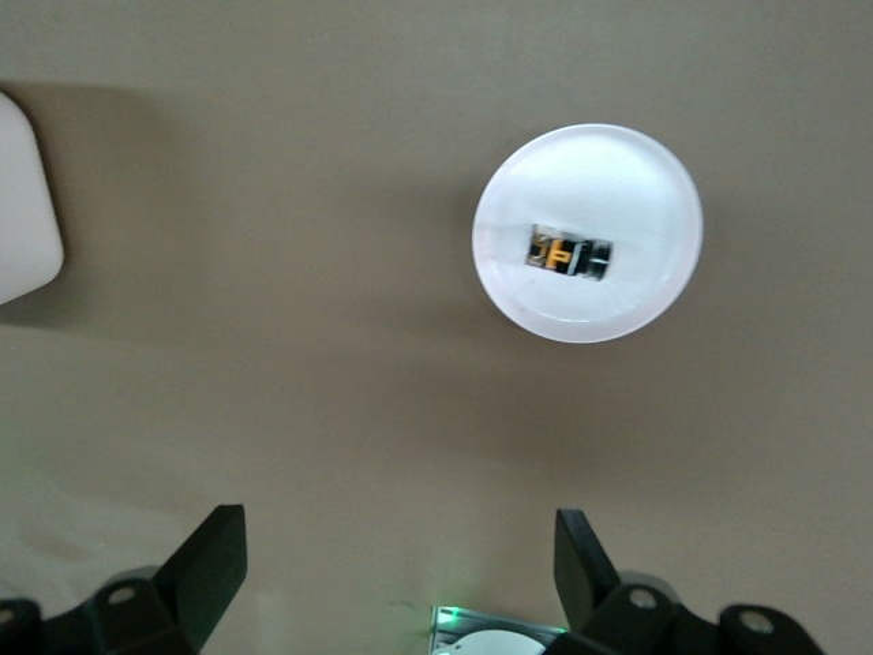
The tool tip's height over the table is 34 cm.
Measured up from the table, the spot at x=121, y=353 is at 0 cm.
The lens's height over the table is 47 cm.
